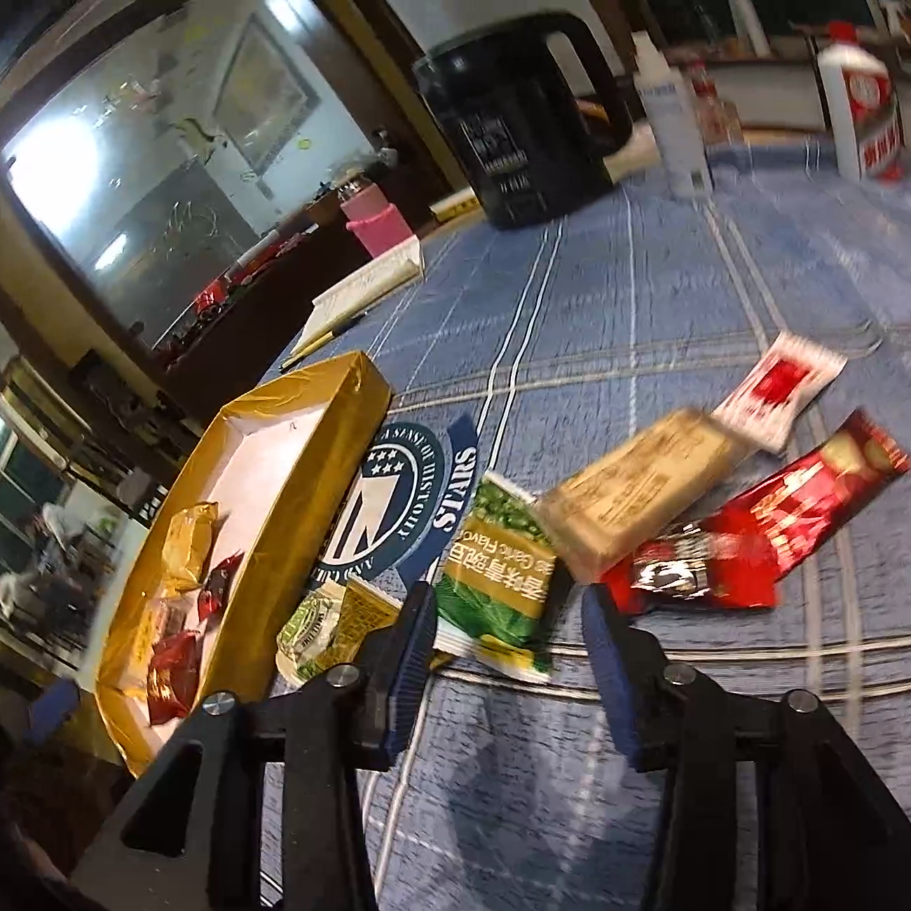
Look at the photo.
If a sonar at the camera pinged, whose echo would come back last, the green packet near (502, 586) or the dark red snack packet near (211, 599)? the dark red snack packet
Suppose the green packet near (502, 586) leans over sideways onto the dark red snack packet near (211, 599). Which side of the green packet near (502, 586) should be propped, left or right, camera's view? left
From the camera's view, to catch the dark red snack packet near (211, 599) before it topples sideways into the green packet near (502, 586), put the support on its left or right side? right
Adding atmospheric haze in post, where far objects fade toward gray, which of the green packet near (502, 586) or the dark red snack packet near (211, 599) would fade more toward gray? the dark red snack packet
